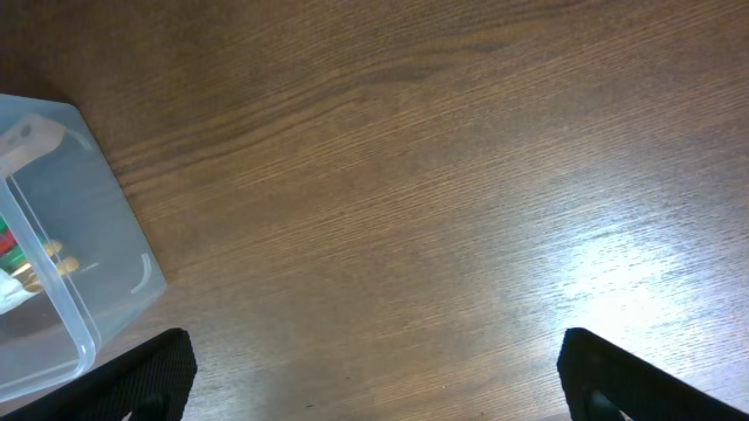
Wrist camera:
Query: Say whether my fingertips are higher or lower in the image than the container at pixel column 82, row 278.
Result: The fingertips are lower in the image.
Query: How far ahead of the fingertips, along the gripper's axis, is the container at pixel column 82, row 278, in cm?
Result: Still 12.2 centimeters.
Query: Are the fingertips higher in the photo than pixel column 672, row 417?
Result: Yes.
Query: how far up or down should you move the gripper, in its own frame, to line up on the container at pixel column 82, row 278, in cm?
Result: You'd move 6.6 centimeters down.
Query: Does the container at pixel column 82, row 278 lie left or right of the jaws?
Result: Left.
